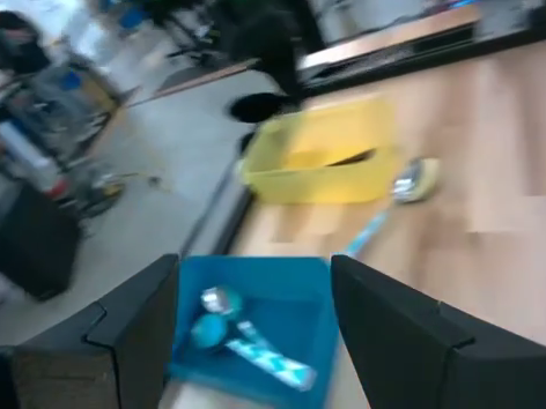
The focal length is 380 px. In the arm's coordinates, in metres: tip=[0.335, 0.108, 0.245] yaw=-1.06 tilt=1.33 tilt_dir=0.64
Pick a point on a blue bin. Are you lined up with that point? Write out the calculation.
Blue bin: at (252, 328)
Going straight down, the gripper lands: below the image
Offset right in the image ≈ -0.104 m
Offset up in the image ≈ 0.167 m
Image right, in the arm's axes = (cos(yaw), sin(yaw)) = (cos(-1.06), sin(-1.06)) = (0.489, -0.872)
Image up, in the arm's axes = (-sin(yaw), cos(yaw)) = (0.872, 0.489)
Move = offset right × image right + offset up × image up = -0.104 × (0.489, -0.872) + 0.167 × (0.872, 0.489) = (0.095, 0.172) m
Target = tip + move = (0.335, 0.108) + (0.095, 0.172) = (0.430, 0.280) m
Distance to move = √(0.095² + 0.172²) = 0.196 m
Lined up (within 0.02 m)? 0.196 ≥ 0.02, so no
